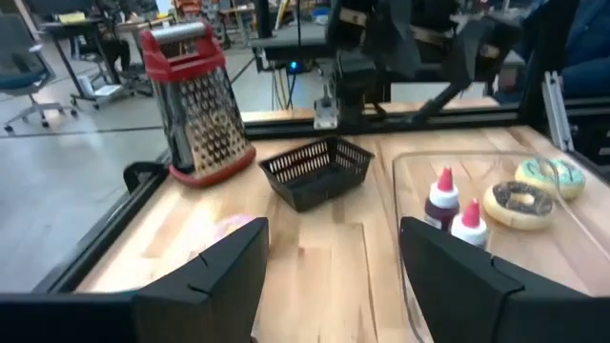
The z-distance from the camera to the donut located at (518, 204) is 391 millimetres.
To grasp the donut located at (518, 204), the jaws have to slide right.
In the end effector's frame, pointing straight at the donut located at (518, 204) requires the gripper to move down.
